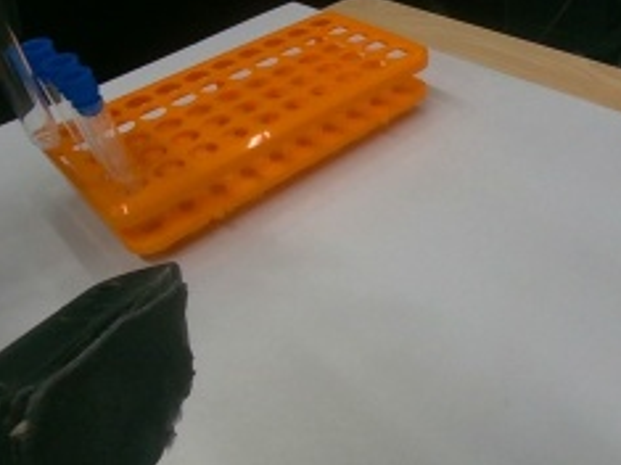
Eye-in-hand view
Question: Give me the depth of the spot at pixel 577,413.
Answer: 23.0 centimeters.

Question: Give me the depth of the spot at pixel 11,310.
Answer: 35.5 centimeters.

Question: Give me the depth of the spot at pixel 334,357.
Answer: 28.1 centimeters.

